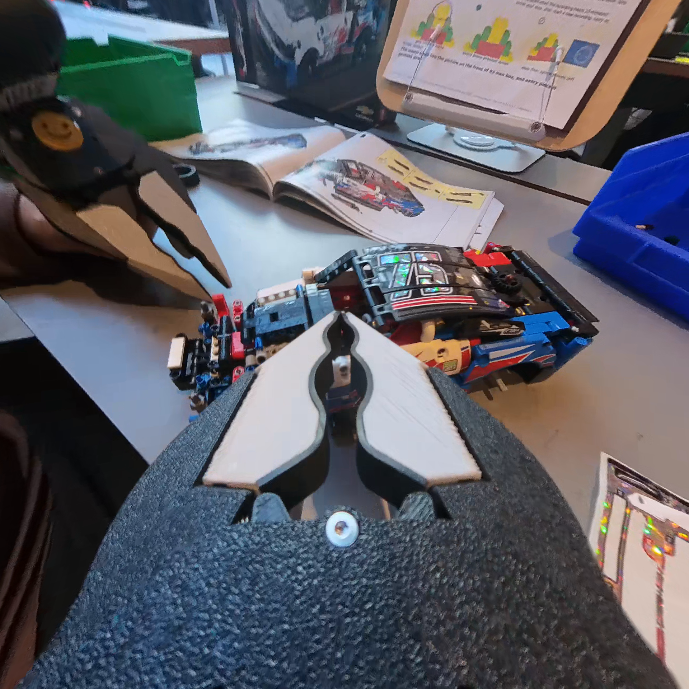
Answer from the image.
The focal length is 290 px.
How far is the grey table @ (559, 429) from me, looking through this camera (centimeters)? about 20.4 cm
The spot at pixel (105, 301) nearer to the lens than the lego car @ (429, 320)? no
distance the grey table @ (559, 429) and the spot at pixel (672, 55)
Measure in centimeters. about 174.7 cm
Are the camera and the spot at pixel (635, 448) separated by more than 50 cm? no
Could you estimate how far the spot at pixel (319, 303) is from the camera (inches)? about 7.8 in
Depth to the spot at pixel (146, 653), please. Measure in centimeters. about 3.9 cm
